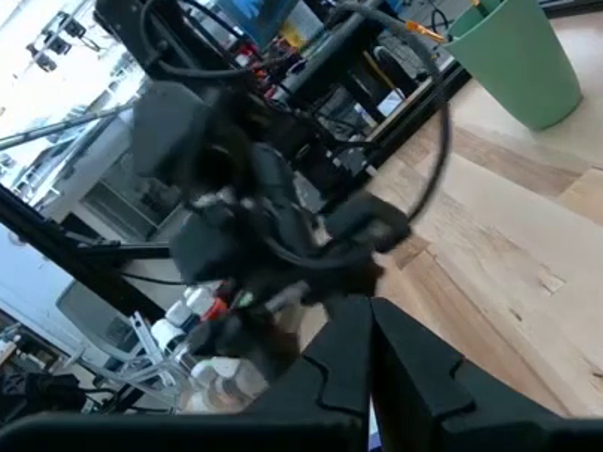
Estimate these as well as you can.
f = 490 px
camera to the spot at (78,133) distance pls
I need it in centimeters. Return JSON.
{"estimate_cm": 463.9}
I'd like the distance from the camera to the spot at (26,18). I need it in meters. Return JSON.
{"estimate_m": 4.337}
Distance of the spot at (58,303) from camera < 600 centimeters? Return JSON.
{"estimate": true}
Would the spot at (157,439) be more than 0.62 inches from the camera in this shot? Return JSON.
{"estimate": true}
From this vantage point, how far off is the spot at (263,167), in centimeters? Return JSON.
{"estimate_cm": 36.5}
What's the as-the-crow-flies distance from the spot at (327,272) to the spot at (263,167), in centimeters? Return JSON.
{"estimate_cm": 10.8}
